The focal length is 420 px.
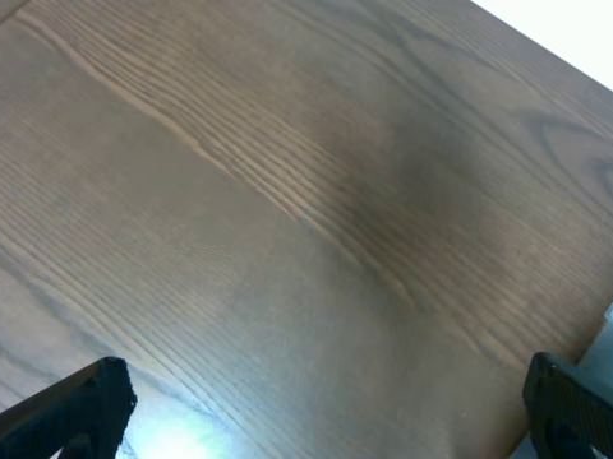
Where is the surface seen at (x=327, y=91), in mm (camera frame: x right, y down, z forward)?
(23, -150, 448)

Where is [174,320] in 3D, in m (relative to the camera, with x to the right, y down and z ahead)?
(-0.118, 0.082, 0.375)

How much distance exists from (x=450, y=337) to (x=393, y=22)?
35.7 cm

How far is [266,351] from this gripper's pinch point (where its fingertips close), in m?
0.290

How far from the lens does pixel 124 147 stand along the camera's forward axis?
0.416m

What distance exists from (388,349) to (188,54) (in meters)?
0.369

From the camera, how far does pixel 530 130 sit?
0.452 meters

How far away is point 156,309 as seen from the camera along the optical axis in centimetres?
37.6

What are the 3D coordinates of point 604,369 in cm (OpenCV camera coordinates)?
(26.9, 12.6, 36.2)

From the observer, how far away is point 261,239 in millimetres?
400

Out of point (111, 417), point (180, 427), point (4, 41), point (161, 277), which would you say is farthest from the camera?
point (4, 41)

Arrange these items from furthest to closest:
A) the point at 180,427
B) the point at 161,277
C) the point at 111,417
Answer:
the point at 161,277 → the point at 180,427 → the point at 111,417

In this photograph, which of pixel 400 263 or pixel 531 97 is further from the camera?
pixel 531 97

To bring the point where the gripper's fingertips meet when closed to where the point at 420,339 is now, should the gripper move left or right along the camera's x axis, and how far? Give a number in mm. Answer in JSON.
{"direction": "right", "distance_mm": 105}

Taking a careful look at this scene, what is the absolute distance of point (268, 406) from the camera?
0.360 meters

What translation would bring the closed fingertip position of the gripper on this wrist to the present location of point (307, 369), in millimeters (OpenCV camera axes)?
(-1, 91, 276)

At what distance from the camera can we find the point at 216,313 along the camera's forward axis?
0.379 m

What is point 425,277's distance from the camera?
1.313 feet

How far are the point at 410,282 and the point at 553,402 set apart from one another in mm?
317

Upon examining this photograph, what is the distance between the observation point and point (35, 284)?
37.5 cm

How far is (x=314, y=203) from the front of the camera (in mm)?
413

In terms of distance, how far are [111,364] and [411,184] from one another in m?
0.375

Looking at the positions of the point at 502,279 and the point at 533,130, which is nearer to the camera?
the point at 502,279

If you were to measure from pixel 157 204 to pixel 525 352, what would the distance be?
379mm

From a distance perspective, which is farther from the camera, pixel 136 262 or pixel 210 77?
pixel 210 77

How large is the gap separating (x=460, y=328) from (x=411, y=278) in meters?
0.065

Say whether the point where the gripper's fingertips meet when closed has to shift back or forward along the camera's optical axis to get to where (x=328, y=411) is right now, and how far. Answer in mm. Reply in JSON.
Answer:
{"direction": "forward", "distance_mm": 267}
